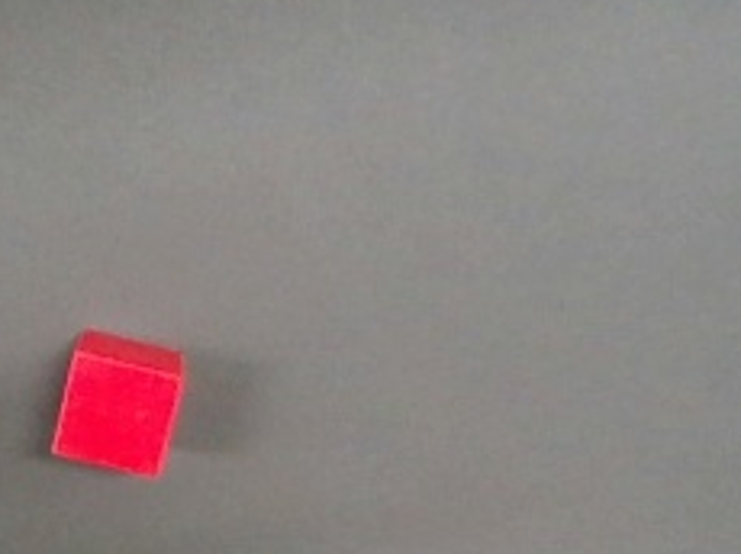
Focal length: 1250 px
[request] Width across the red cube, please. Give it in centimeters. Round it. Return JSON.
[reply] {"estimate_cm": 4}
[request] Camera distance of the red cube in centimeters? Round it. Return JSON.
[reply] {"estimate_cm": 39}
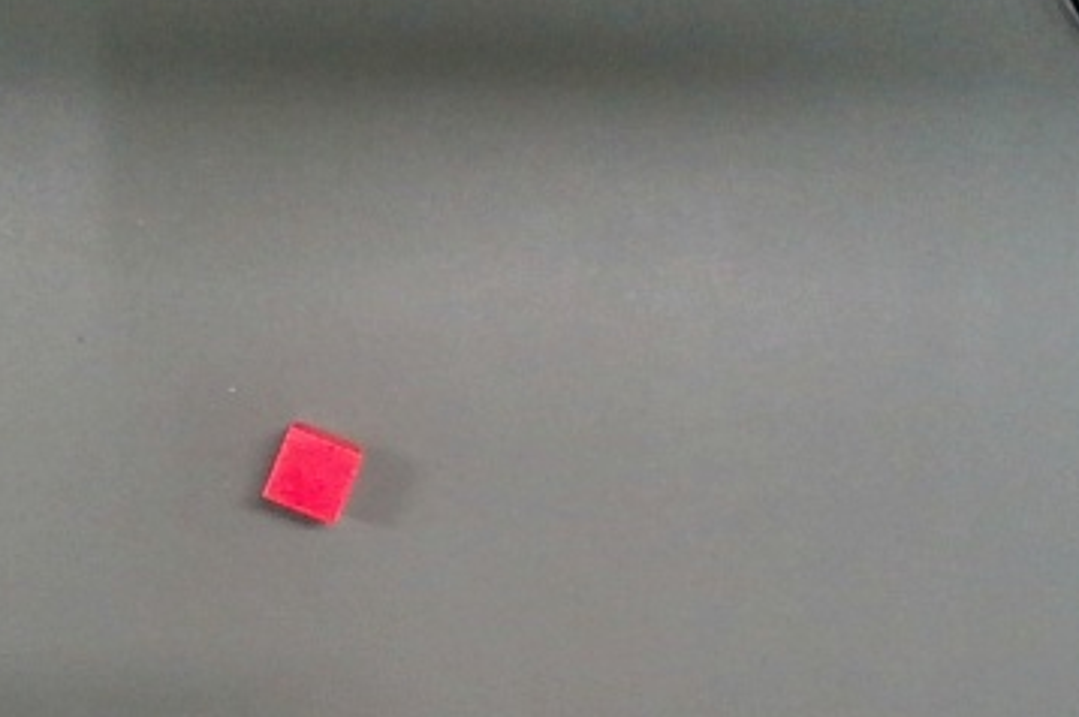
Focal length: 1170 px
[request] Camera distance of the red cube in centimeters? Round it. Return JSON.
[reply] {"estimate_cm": 56}
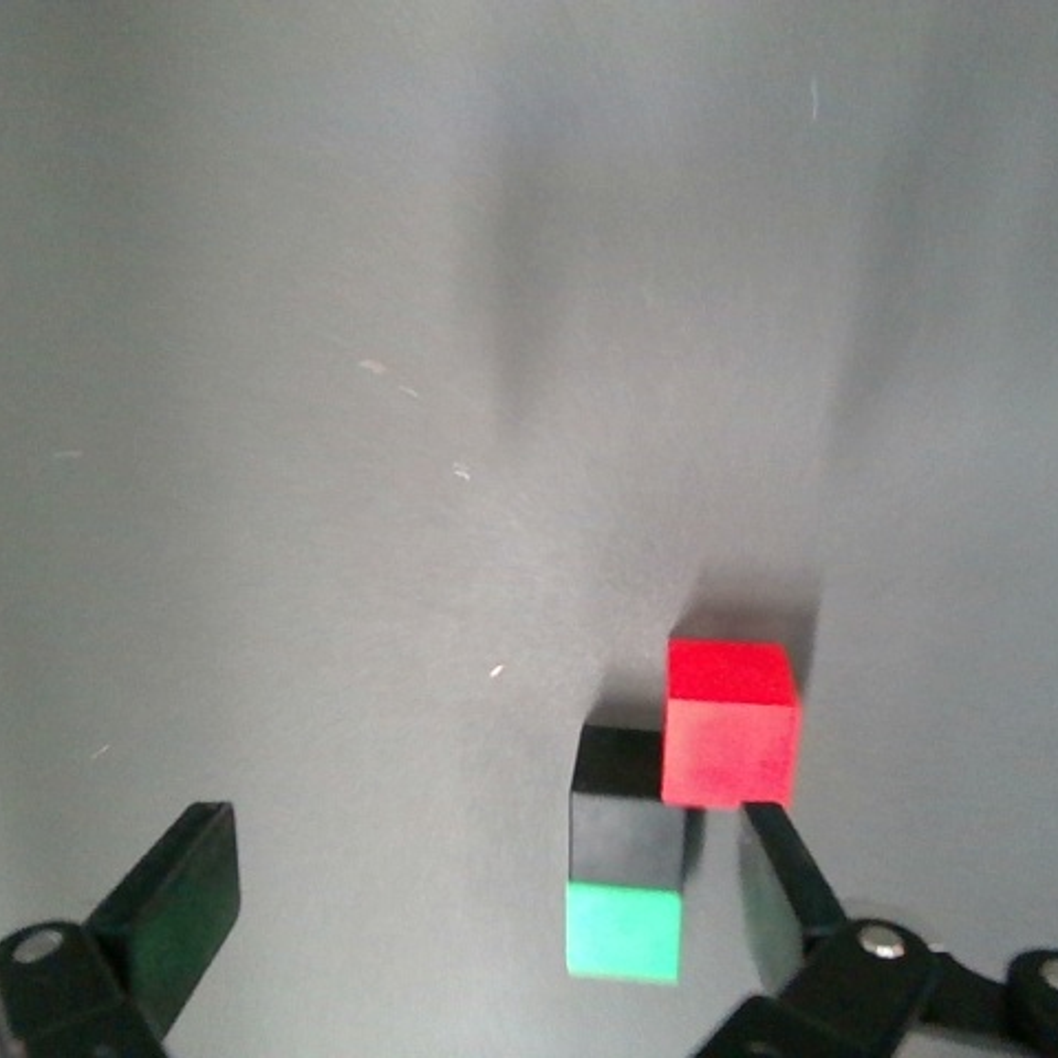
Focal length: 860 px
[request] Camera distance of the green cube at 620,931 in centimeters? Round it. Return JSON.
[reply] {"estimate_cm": 26}
